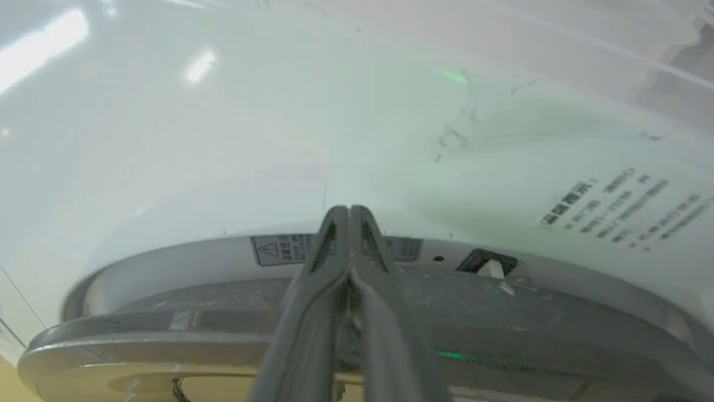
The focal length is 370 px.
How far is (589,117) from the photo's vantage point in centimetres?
10.3

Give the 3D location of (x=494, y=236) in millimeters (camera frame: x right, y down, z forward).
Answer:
(51, 13, 139)

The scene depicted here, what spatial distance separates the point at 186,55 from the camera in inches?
3.68

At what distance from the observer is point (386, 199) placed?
0.421 feet

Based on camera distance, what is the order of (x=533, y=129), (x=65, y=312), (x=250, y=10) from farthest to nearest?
(x=65, y=312), (x=533, y=129), (x=250, y=10)

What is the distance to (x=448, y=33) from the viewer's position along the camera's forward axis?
0.095 m

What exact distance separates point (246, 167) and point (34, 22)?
0.066 m

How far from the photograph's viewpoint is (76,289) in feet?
0.643

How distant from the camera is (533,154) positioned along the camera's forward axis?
112 mm

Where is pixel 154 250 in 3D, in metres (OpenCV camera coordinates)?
(-0.089, 0.022, 0.160)

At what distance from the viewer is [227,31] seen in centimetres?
8.9

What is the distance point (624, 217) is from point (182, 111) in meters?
0.148

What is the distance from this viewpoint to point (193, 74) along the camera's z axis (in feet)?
0.319

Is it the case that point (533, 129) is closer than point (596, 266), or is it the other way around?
point (533, 129)

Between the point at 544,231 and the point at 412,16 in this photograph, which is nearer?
the point at 412,16

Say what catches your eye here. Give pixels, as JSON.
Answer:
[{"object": "washing machine door", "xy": [110, 339]}]

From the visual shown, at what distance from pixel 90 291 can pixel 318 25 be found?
199 mm

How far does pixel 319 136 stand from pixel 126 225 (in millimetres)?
96
